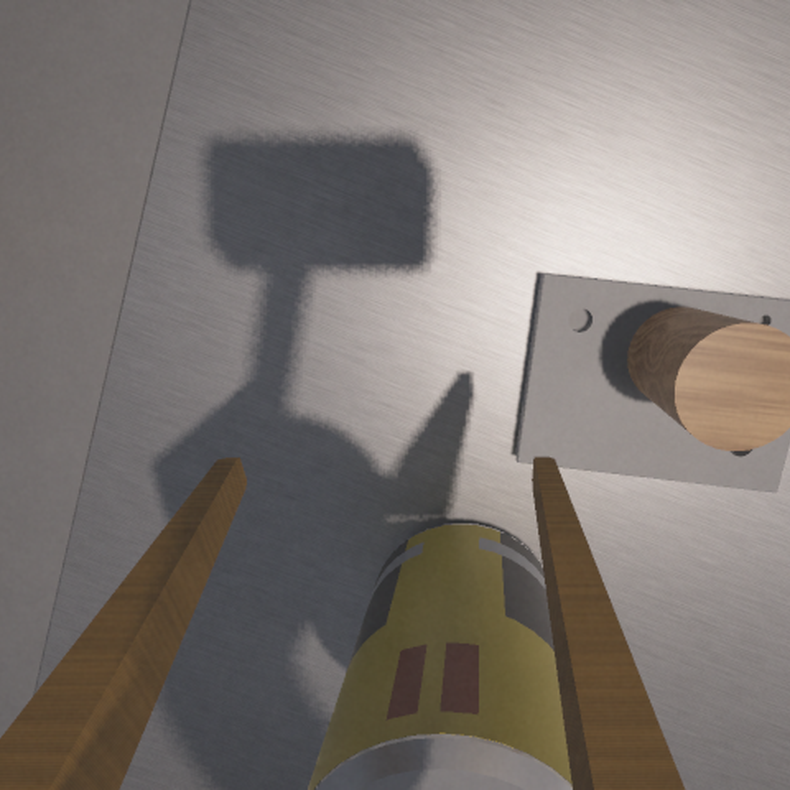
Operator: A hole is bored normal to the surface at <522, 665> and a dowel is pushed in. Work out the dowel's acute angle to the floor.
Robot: 0°
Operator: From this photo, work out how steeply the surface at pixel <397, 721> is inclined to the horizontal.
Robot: 90°
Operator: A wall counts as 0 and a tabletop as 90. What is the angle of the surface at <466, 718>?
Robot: 0°
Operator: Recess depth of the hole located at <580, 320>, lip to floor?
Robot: 5 millimetres
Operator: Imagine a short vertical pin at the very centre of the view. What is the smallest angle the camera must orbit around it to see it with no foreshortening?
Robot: 74°
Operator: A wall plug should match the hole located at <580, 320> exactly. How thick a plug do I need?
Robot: 8 millimetres
